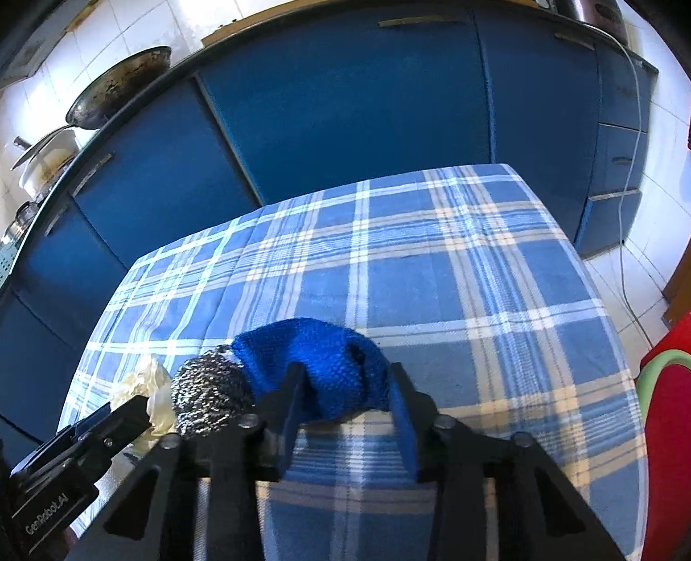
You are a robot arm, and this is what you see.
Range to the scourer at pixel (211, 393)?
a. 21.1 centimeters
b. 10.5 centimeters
b
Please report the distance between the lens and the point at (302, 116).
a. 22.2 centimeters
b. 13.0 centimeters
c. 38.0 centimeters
c
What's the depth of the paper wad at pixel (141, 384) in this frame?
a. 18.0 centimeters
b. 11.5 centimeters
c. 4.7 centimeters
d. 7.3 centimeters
b
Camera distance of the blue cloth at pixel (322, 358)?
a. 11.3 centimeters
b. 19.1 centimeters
a
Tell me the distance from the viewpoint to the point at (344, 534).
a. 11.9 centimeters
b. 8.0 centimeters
b
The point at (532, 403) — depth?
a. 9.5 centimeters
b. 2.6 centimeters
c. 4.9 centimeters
a
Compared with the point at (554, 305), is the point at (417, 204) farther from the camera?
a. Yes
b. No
a
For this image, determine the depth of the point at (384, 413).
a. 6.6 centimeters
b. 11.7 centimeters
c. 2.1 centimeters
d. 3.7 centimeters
b
